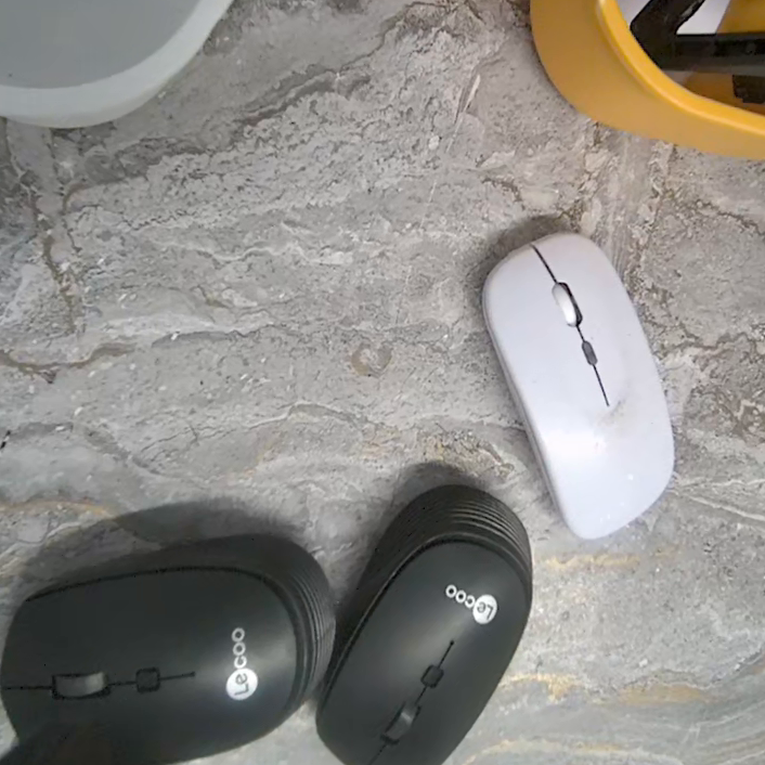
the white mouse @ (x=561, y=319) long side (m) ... 0.106
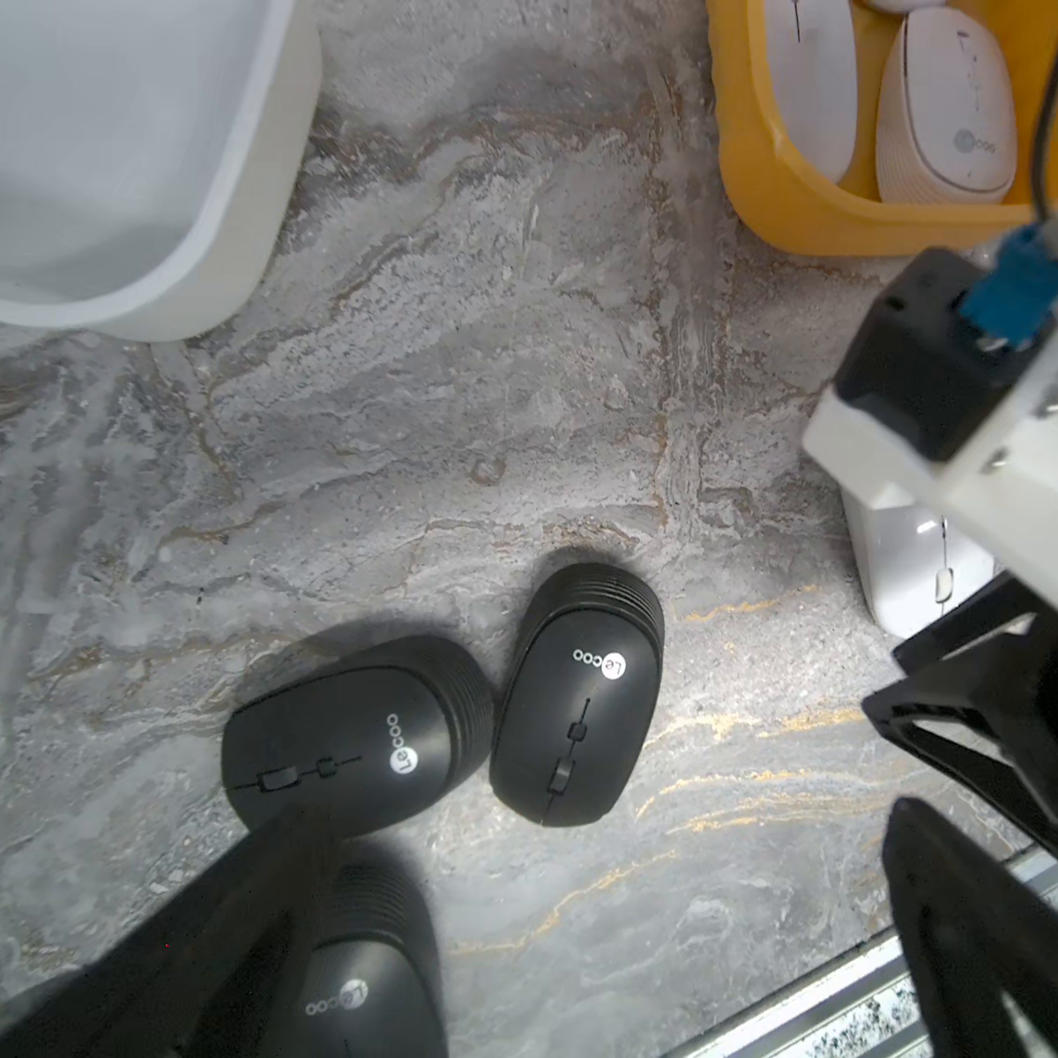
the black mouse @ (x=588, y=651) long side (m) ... 0.098
